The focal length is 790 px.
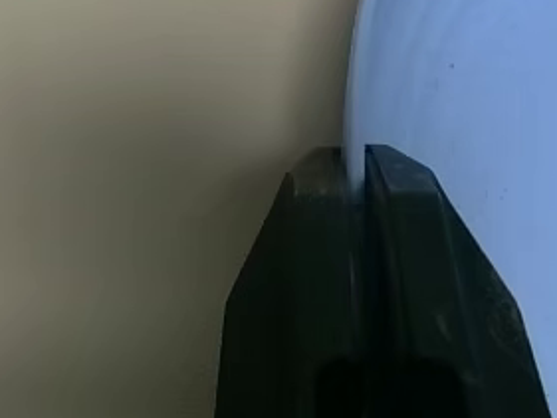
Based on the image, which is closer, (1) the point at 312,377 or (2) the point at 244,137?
(1) the point at 312,377

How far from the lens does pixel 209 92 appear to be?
14.8cm

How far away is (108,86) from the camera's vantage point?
0.148 meters

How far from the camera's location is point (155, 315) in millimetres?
145

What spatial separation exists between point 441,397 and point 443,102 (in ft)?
0.244

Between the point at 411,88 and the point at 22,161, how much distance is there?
7.4 cm

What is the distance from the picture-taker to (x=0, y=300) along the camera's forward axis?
0.144m

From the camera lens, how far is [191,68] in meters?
0.148

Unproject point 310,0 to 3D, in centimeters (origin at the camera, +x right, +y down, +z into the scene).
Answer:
(0.6, -4.1, 15.2)

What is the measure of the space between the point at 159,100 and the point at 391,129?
4.5 cm

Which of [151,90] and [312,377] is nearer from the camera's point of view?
[312,377]

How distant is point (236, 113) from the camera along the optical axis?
5.84 inches

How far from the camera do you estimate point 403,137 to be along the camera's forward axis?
13.8cm

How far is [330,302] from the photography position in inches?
3.45

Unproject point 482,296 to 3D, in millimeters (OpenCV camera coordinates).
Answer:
(23, 10, 90)

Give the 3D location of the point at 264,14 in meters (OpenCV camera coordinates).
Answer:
(-0.003, -0.038, 0.150)

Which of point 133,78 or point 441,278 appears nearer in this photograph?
point 441,278

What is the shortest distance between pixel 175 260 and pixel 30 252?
26 mm

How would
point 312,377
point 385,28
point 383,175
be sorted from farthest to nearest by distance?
1. point 385,28
2. point 383,175
3. point 312,377

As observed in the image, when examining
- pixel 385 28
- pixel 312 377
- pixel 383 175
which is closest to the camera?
pixel 312 377

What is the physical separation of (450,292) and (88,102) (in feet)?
0.284

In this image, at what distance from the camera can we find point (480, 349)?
0.272 ft
